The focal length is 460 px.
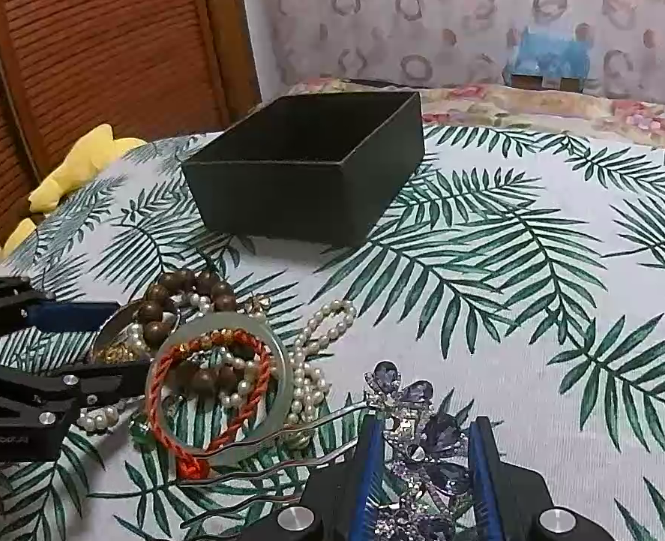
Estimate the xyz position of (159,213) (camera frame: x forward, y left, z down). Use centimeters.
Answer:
(38.5, 15.3, -5.2)

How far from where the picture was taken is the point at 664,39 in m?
1.418

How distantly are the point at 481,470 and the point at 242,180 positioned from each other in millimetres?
235

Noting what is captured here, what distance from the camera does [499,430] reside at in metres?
0.163

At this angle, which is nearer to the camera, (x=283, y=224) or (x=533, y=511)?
(x=533, y=511)

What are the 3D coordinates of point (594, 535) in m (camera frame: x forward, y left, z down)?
(0.061, -0.044, 0.046)

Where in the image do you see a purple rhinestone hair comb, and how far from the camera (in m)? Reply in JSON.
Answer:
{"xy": [421, 465], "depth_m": 0.112}

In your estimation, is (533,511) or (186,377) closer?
(533,511)

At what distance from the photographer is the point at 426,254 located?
0.259m

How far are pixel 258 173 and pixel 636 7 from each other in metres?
2.034

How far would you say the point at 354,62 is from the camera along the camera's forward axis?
218.3 centimetres

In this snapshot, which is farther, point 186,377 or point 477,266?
point 477,266

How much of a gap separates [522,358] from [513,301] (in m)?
0.037

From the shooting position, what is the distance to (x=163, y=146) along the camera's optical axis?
546mm

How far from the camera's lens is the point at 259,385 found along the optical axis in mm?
192

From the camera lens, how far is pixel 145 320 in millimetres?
227

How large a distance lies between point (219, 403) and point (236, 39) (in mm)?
2406

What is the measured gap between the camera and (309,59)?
227.4 cm
